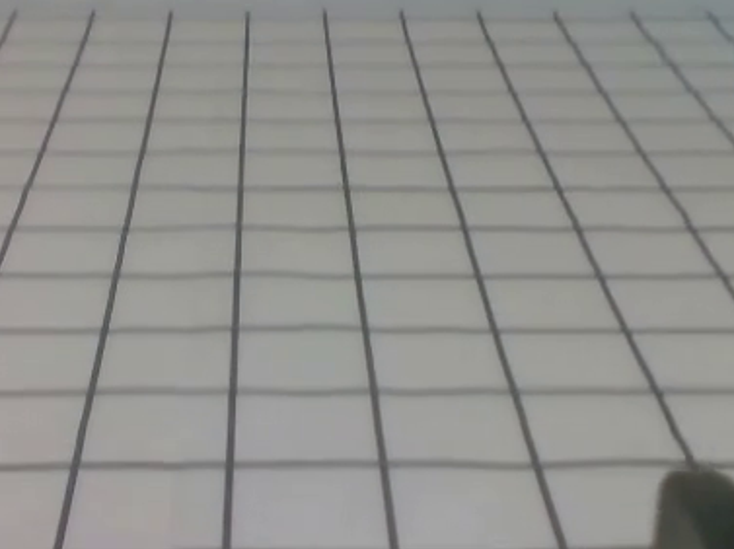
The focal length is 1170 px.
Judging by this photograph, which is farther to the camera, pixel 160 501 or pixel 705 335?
pixel 705 335

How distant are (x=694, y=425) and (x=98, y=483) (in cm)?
18.9

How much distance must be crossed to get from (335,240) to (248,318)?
69 millimetres

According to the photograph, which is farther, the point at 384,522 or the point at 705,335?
the point at 705,335

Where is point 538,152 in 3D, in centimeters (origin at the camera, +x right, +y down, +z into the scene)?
(8.0, -5.7, 56.4)

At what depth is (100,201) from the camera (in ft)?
1.642

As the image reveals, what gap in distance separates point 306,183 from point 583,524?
0.764 feet

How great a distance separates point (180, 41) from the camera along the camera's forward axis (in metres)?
0.671

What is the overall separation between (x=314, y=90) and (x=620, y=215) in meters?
0.185

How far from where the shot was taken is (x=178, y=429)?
0.369m

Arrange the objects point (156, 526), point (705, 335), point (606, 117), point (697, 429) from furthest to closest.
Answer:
point (606, 117) > point (705, 335) > point (697, 429) > point (156, 526)

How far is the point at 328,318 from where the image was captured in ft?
1.409

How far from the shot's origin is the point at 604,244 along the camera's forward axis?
1.601ft

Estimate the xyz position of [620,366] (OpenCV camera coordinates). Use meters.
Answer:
(0.087, 0.032, 0.412)

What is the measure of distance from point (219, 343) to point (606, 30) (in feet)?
1.274

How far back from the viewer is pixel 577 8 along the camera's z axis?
729 millimetres

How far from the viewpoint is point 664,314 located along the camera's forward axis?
0.443 meters

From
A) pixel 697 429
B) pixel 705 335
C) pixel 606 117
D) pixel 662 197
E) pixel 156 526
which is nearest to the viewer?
pixel 156 526

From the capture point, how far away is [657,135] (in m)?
0.585

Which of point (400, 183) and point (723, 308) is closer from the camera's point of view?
point (723, 308)

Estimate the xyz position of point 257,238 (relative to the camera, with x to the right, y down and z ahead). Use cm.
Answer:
(-4.5, -1.5, 48.0)

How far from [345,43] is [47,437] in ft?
1.234

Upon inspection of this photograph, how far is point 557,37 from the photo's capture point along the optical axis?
0.695m
